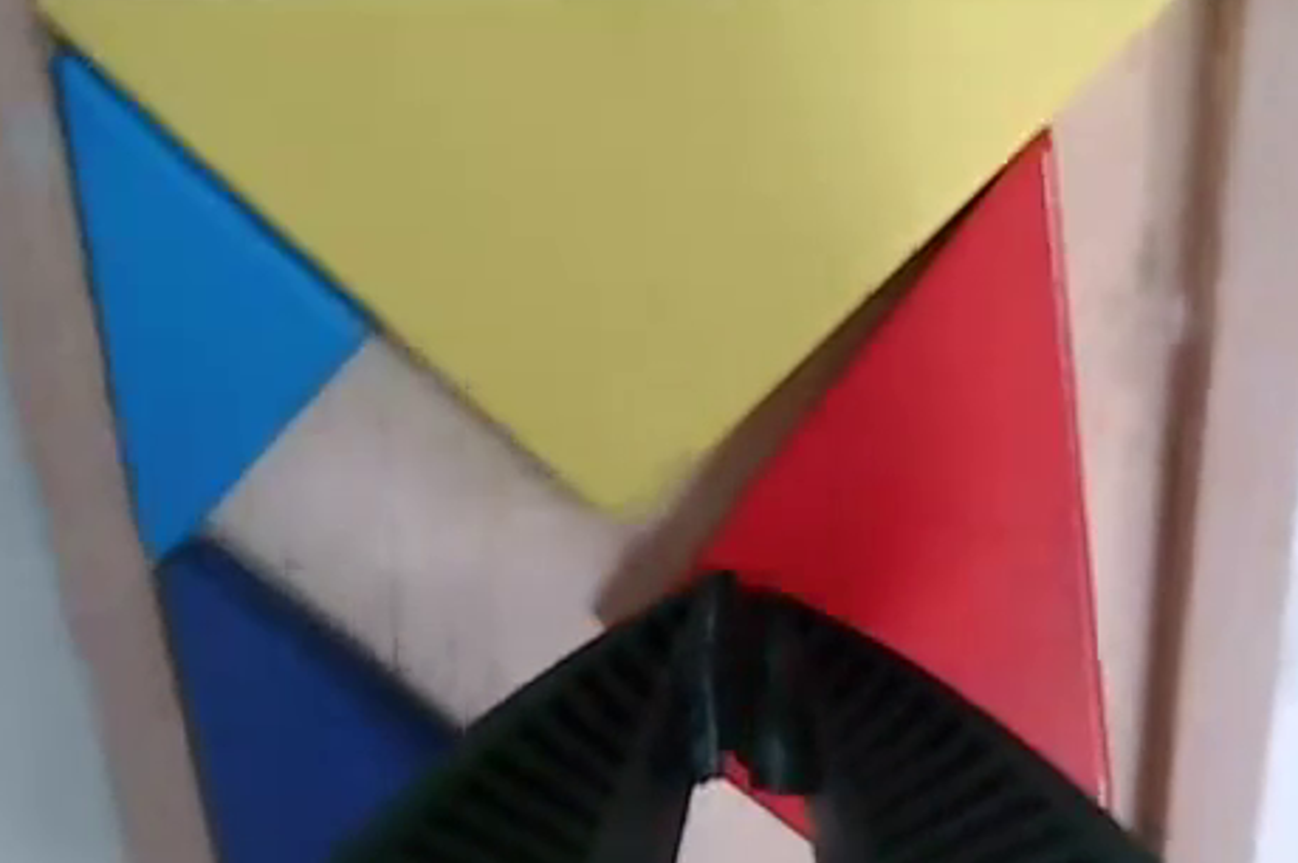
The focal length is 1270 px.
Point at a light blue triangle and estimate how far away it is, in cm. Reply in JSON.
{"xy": [227, 334], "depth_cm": 12.5}
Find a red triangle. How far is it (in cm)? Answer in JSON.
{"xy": [915, 511], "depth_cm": 12.8}
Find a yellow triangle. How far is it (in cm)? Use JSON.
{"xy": [608, 196], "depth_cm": 11.6}
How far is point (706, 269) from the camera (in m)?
0.118
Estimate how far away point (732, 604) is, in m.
0.127
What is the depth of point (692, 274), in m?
0.118
